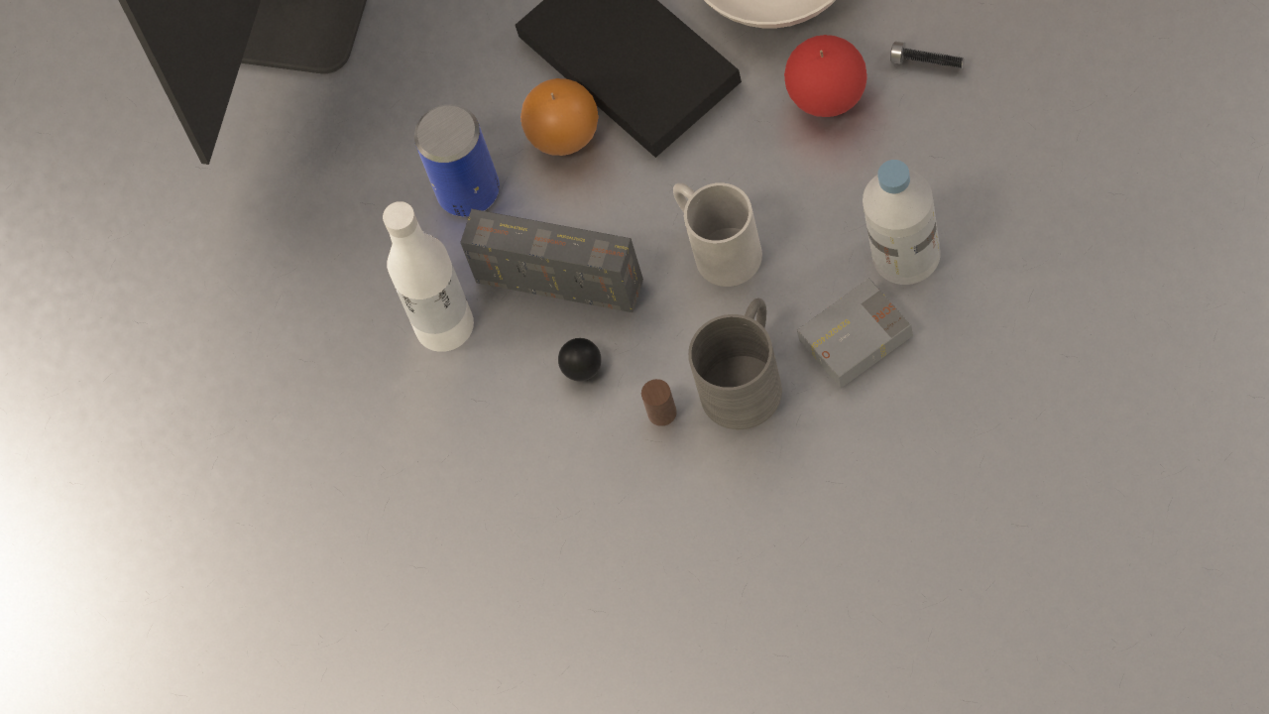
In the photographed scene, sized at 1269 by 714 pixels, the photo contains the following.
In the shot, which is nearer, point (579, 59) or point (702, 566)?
point (702, 566)

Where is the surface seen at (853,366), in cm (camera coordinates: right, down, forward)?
(21.2, 0.9, 349.3)

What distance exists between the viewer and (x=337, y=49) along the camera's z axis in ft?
12.325

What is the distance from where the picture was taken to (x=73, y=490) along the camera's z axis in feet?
11.754

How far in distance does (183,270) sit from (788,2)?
2.228ft

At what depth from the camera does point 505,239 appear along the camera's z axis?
3537 mm

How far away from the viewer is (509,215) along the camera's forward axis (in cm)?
354.9

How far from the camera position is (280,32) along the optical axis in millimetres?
3776

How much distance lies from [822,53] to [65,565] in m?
0.905

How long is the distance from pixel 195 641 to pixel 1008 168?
930 mm

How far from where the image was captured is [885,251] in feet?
11.477

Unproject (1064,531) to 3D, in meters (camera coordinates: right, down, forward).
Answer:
(0.408, 0.165, 3.413)

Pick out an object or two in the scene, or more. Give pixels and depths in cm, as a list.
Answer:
- mug (736, 369): 353.3 cm
- bottle (901, 224): 344.7 cm

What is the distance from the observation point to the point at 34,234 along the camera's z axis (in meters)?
3.721

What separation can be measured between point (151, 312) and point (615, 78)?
52.9cm

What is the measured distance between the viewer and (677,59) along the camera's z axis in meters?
3.673
